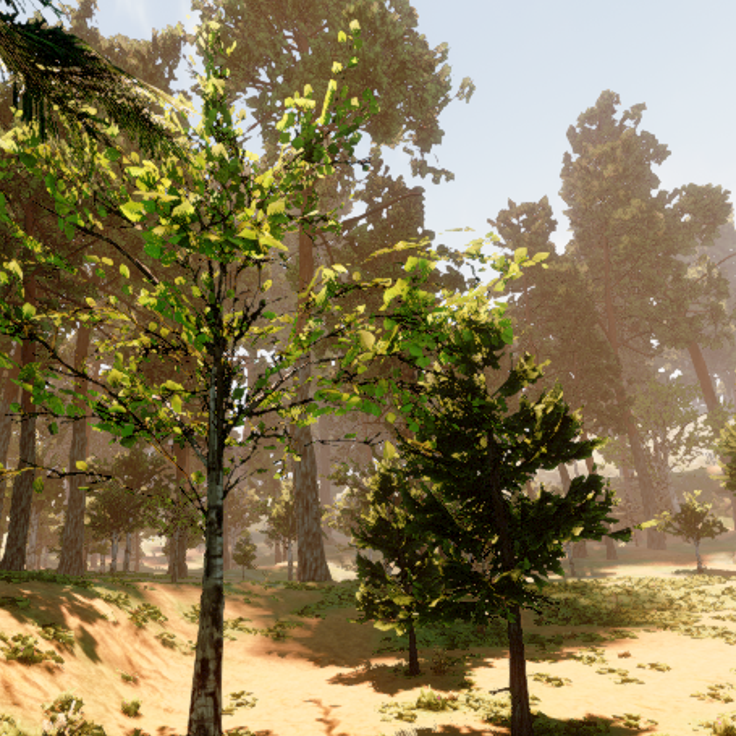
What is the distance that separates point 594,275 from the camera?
6095 centimetres

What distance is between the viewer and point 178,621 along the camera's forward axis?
1666 cm

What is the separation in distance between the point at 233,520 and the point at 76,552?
2964 centimetres

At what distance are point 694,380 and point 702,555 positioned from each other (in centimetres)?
4992

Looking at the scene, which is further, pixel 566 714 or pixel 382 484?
pixel 382 484

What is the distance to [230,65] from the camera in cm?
3197

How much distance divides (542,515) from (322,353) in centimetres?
3024

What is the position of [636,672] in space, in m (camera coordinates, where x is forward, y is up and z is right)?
(13.99, -8.40, 7.33)

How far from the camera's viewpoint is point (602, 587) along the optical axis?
84.9ft

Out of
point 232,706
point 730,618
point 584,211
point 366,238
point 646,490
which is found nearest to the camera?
point 232,706

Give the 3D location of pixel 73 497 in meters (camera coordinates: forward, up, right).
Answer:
(26.12, -7.01, -15.90)

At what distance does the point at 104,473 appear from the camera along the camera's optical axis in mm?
32501

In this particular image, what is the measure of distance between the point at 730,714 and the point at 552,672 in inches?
170

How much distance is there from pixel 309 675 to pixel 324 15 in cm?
3702

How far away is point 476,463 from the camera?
1144 centimetres

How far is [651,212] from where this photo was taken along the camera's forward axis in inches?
2117

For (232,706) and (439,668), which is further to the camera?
(439,668)

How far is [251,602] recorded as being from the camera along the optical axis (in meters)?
21.2

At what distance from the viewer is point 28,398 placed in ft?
61.5

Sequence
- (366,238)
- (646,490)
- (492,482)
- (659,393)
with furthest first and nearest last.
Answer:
(659,393)
(646,490)
(366,238)
(492,482)

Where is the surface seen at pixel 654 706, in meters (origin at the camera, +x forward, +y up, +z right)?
(11.36, -7.61, 6.38)

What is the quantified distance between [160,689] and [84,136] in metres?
12.8

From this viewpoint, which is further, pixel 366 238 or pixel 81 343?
pixel 366 238
